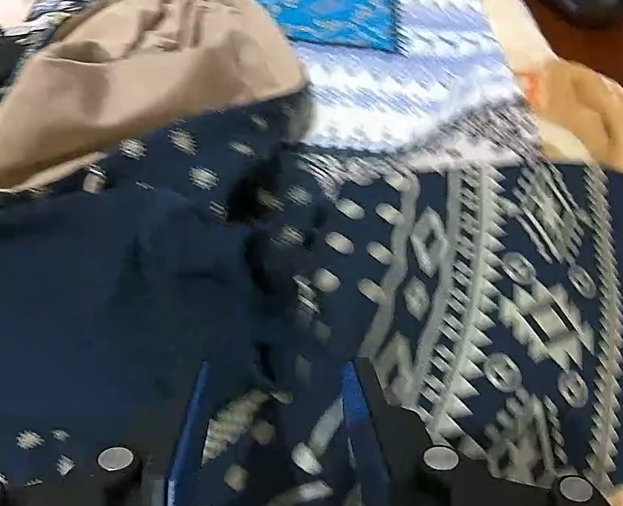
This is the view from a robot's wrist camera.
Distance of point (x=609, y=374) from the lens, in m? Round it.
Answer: 0.14 metres
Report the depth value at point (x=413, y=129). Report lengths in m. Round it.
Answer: 0.28 metres
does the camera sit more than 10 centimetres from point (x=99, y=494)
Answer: No
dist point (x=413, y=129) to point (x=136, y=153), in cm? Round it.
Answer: 17 centimetres
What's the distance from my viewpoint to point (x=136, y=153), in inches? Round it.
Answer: 7 inches
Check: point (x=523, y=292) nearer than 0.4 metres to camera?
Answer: Yes
